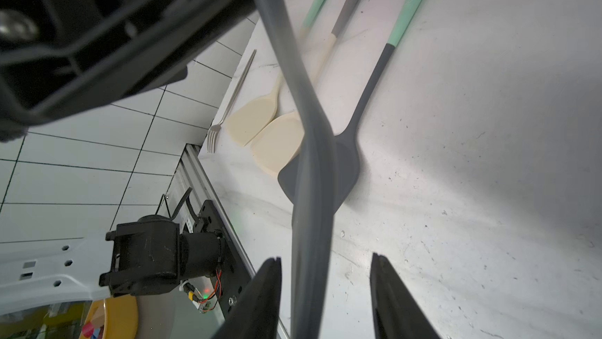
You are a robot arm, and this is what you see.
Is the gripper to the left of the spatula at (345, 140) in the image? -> Yes.
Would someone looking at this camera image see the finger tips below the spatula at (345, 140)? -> Yes.
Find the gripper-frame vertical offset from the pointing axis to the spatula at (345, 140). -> Down by 44 millimeters.
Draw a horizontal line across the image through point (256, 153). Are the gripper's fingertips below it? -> Yes.
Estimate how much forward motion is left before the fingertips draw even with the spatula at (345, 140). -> About 191 millimeters.
